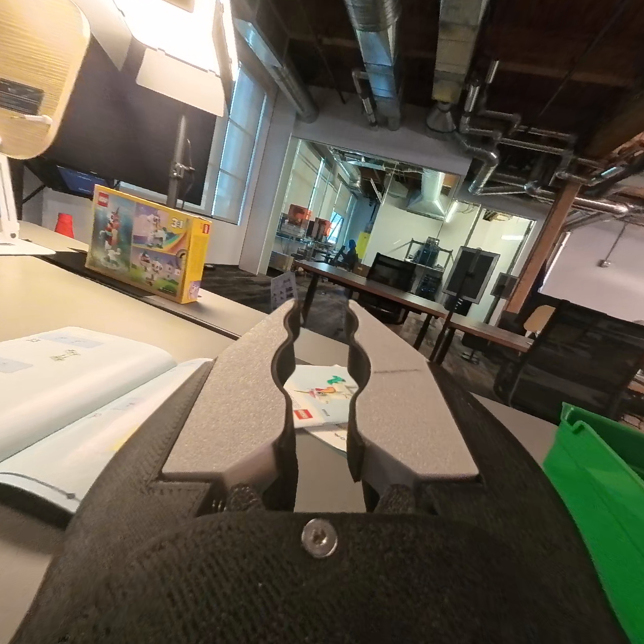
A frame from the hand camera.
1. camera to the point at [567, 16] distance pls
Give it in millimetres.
2758 millimetres
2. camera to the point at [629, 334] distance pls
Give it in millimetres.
1430 millimetres
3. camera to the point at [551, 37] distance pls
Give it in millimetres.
2965 millimetres
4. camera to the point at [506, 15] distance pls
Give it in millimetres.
2911 millimetres
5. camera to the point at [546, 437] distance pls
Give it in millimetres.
421 millimetres
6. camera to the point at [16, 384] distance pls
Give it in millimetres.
208 millimetres
